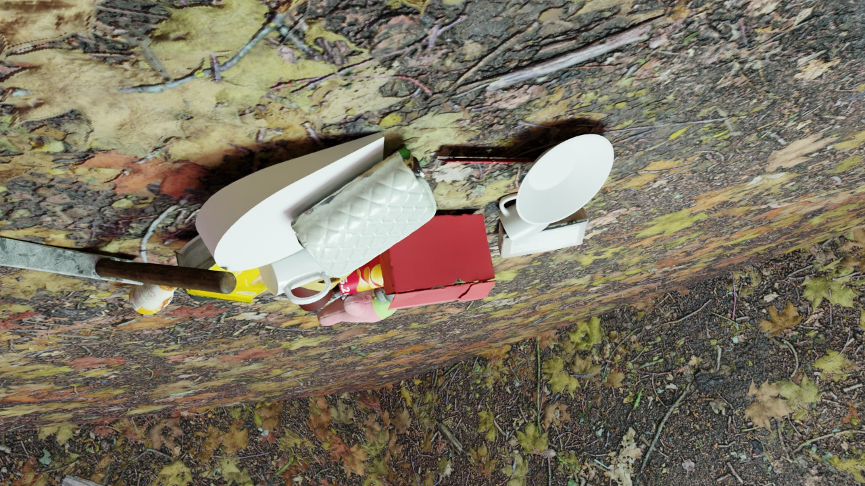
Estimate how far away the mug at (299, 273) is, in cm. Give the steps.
Edge pixels: (269, 291), (322, 268)
Actual size ≈ 8.9 cm
Size in pixels = √((322 - 269)² + (291 - 268)²) = 58 px
Focal length ≈ 620 px
Depth = focal length × actual size / size in pixels = 620 × 8.9 / 58 = 95.1 cm
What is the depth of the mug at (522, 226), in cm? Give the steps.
Edge pixels: (501, 197), (535, 233)
Actual size ≈ 9.3 cm
Size in pixels = √((535 - 501)² + (233 - 197)²) = 50 px
Depth = focal length × actual size / size in pixels = 620 × 9.3 / 50 = 115.3 cm
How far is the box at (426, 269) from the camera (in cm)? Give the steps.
Edge pixels: (372, 260), (492, 261)
Actual size ≈ 23.1 cm
Size in pixels = √((492 - 372)² + (261 - 260)²) = 120 px
Depth = focal length × actual size / size in pixels = 620 × 23.1 / 120 = 119.3 cm
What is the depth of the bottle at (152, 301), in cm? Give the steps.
Edge pixels: (129, 295), (173, 295)
Actual size ≈ 7.9 cm
Size in pixels = 173 - 129 = 44 px
Depth = focal length × actual size / size in pixels = 620 × 7.9 / 44 = 111.3 cm
